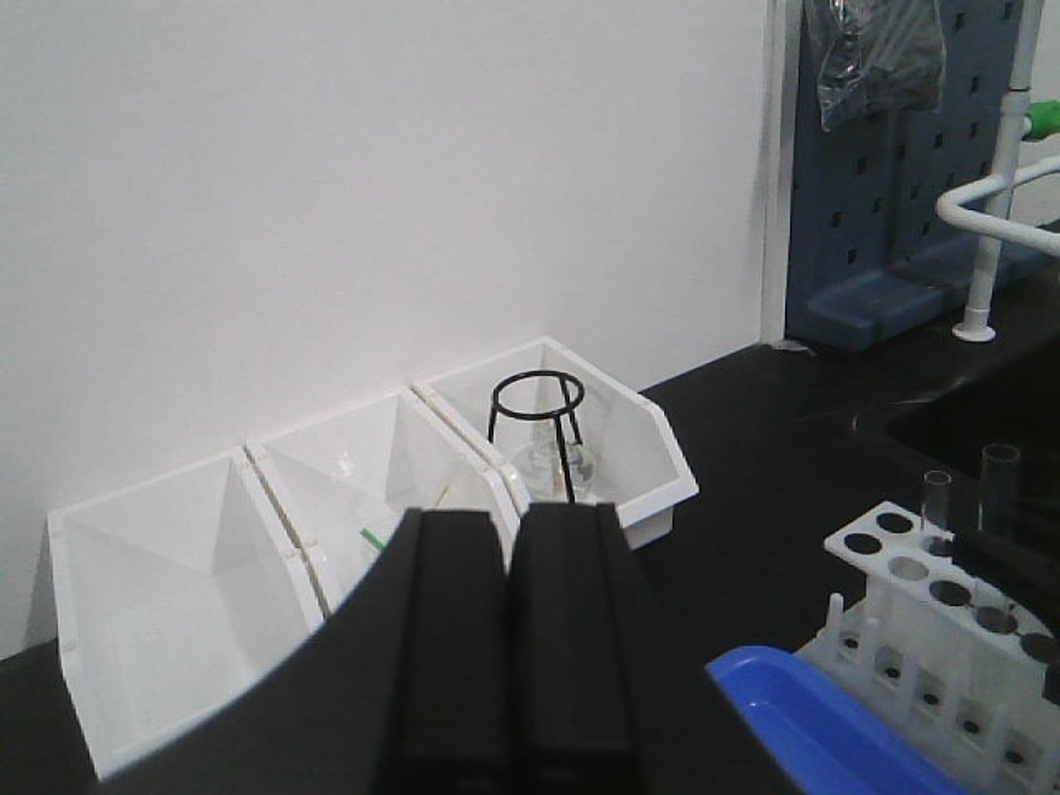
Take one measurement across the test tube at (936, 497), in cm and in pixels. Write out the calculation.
True size ~ 3.8 cm
Endpoints: (934, 528), (938, 470)
Size in the image = sqrt((938 - 934)**2 + (528 - 470)**2) = 58 px
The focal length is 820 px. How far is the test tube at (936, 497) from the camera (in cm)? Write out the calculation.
Distance = focal length * true size / size in the image = 820 * 3.8 / 58 = 53.7 cm
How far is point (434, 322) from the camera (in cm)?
78.3
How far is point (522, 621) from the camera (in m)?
0.09
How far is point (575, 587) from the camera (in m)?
0.09
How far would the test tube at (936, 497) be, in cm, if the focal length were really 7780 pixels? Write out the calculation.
Distance = focal length * true size / size in the image = 7780 * 3.8 / 58 = 509.7 cm
